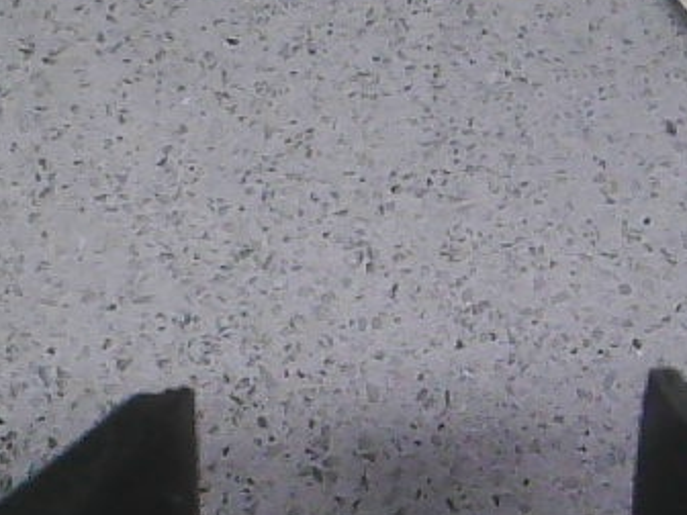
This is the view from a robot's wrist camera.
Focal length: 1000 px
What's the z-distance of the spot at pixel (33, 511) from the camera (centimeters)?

9.0 centimeters

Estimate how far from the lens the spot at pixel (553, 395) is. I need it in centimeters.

22.0 centimeters

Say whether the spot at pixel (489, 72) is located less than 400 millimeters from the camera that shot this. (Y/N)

Y

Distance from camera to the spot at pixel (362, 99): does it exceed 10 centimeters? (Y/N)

Y

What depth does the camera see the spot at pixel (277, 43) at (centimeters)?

26.0 centimeters

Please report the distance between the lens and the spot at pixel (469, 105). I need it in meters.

0.252 meters

